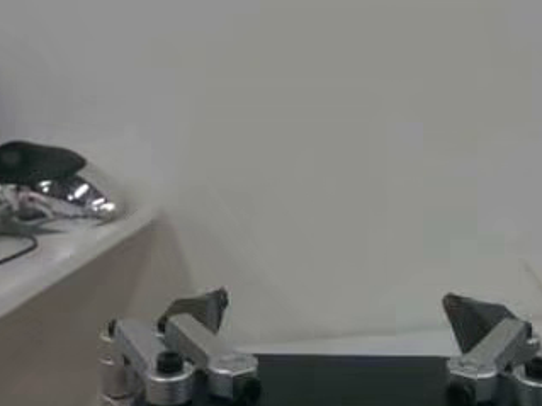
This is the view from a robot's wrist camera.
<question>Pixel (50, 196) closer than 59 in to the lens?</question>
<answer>Yep</answer>
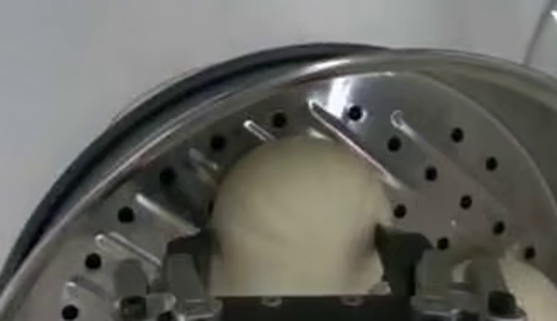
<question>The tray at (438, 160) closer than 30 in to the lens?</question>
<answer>Yep</answer>
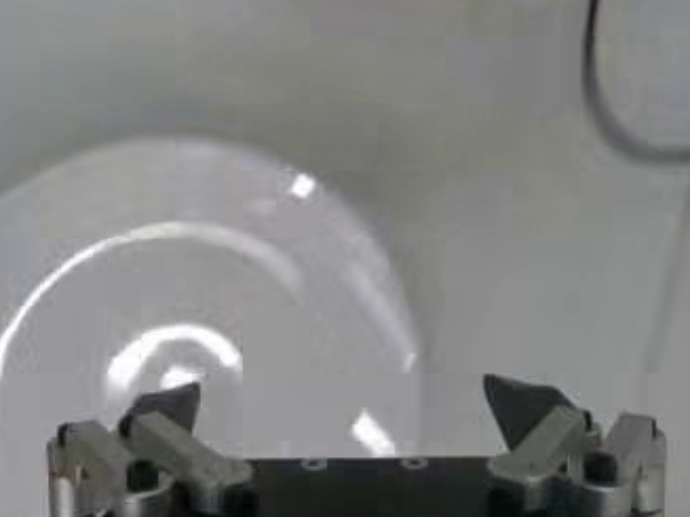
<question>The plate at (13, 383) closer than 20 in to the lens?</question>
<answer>Yep</answer>
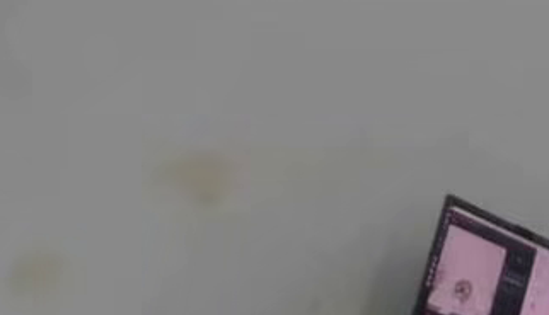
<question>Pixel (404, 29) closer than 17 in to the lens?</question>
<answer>Nope</answer>
